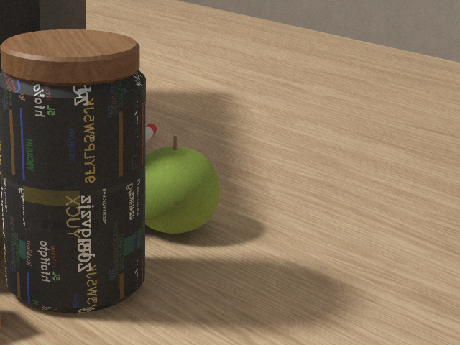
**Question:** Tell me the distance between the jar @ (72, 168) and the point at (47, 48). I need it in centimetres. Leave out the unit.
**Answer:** 6.5

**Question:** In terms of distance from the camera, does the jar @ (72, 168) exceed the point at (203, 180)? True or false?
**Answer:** false

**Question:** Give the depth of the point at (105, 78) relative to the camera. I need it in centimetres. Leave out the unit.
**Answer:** 50.0

